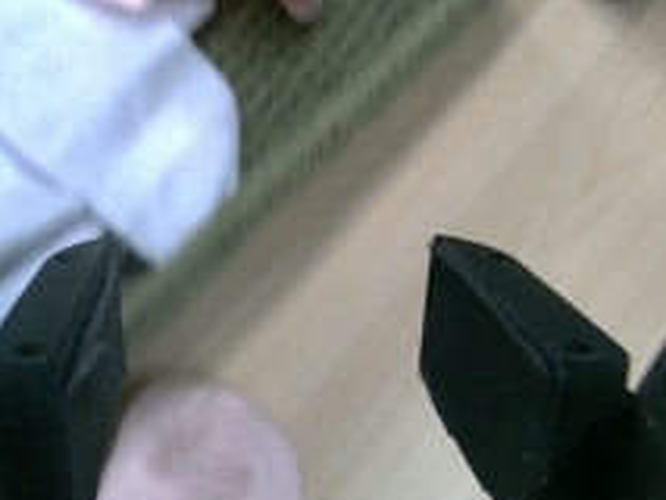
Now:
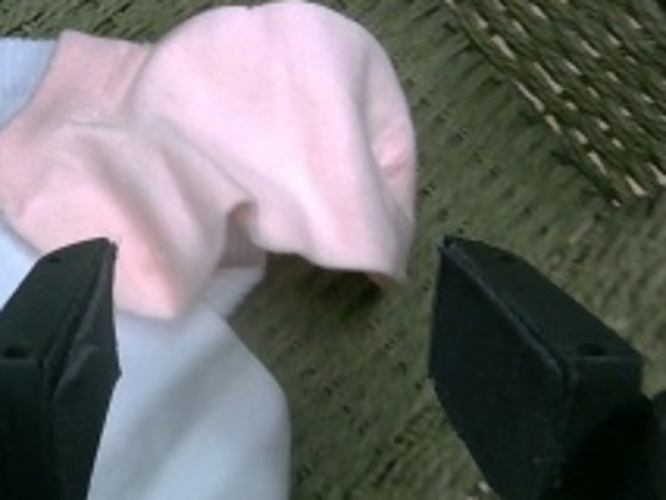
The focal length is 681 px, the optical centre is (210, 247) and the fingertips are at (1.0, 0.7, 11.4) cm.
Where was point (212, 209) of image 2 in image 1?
out of view
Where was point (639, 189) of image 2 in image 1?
out of view
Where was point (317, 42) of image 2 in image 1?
out of view
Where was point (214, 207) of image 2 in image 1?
out of view
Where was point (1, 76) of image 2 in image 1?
out of view
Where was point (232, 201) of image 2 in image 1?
out of view
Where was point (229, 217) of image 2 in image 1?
out of view
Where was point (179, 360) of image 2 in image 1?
[149, 54]
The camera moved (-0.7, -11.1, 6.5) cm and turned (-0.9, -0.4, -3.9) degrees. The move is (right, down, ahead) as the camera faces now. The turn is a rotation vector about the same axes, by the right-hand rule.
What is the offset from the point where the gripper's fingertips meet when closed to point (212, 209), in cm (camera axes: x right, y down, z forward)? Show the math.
Same point in image 1: out of view, so can't triangulate
Depth ≈ 16.0 cm
Right of the camera = (x - centre x) · depth / focal length = (212 - 210) · 16.0 / 681 = 0.0 cm
Down from the camera = (y - centre y) · depth / focal length = (209 - 247) · 16.0 / 681 = -0.9 cm
Offset = (right, down, depth) - fingertips = (0.0, -0.9, 16.0) - (1.0, 0.7, 11.4) = (-1.0, -1.6, 4.6) cm
Between the fingers? no
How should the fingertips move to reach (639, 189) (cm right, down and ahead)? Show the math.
Same point in image 1: out of view, so can't triangulate
Depth ≈ 24.9 cm
Right of the camera ≈ 15.9 cm
Down from the camera ≈ -2.2 cm
Offset = (right, down, depth) - fingertips = (15.9, -2.2, 24.9) - (1.0, 0.7, 11.4) = (14.9, -2.9, 13.5) cm
Between the fingers? no
